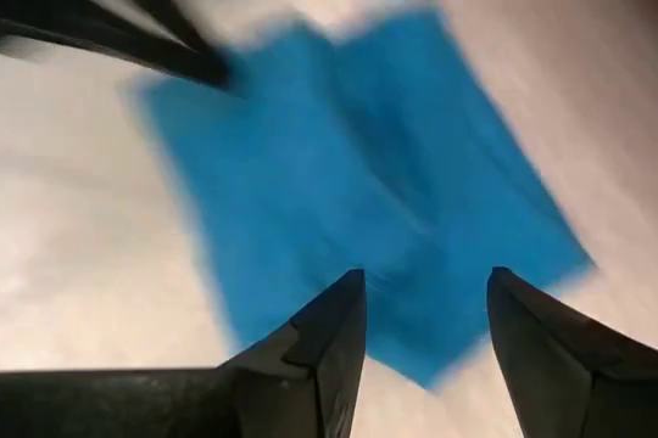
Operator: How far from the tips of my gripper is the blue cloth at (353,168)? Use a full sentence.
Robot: The separation between the fingertips and the blue cloth at (353,168) measures 4.1 inches.
